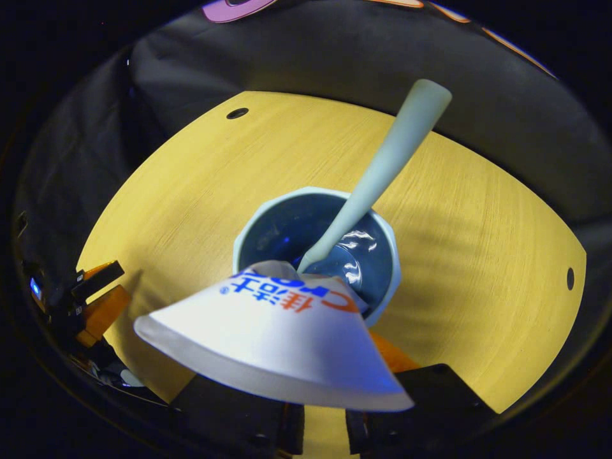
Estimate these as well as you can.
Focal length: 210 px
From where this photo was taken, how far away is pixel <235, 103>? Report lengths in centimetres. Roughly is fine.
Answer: 43 cm
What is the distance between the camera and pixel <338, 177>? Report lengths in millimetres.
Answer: 263 mm
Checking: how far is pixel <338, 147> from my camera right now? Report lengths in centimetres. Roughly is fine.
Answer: 29 cm
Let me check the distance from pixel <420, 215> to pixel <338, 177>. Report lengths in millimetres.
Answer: 120 mm
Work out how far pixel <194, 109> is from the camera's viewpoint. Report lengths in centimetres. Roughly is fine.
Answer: 51 cm
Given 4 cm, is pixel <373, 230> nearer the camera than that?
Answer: no
